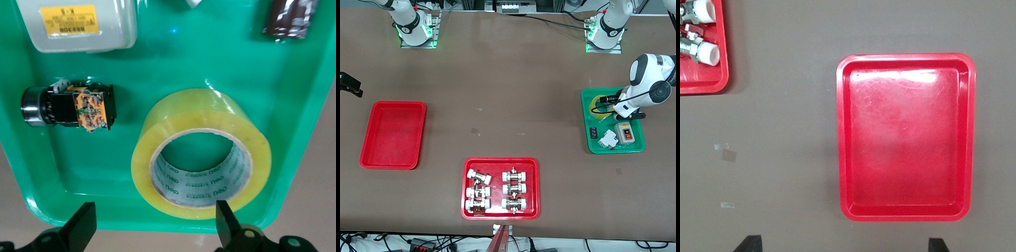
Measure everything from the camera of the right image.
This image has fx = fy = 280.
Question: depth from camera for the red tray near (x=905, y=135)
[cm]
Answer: 57.7

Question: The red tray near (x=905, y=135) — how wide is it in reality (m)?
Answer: 0.262

